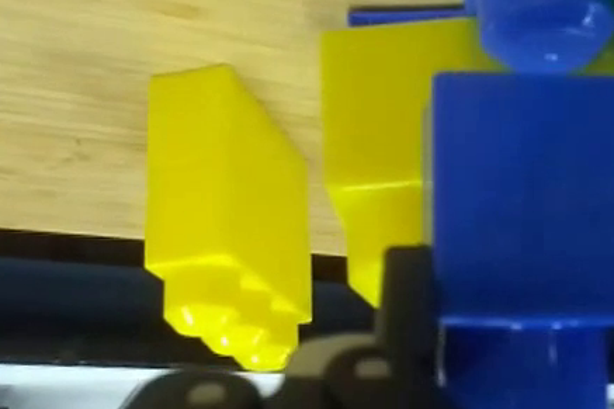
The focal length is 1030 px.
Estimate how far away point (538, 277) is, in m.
0.149
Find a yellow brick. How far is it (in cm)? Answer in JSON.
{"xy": [225, 245], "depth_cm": 35.4}
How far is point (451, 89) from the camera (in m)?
0.157
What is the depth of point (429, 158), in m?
0.157
